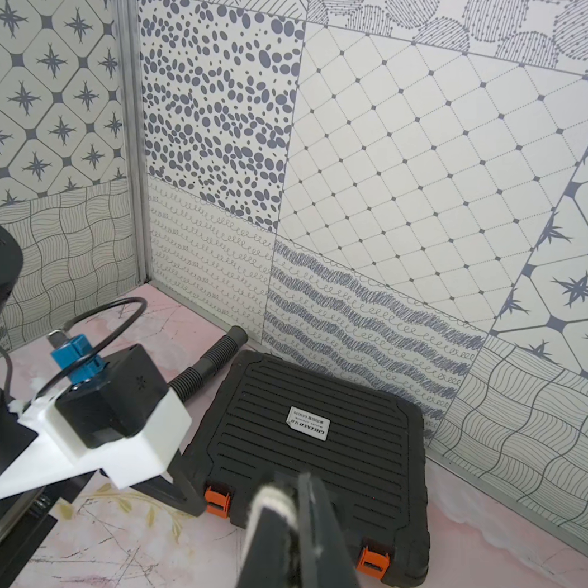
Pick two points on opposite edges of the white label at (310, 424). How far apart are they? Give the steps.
Actual span ~ 7.1 cm
Edges: (288, 416), (328, 431)
Apparent span = sqrt((328 - 288)**2 + (431 - 416)**2) = 43 px
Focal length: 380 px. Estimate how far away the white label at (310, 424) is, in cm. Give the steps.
Distance from the camera = focal length * actual span / apparent span = 380 * 7.1 / 43 = 62.7 cm
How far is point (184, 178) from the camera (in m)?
0.835
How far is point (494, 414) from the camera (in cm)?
64.2
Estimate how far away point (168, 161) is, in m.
0.842
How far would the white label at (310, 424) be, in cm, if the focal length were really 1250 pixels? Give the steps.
Distance from the camera = focal length * actual span / apparent span = 1250 * 7.1 / 43 = 206.4 cm
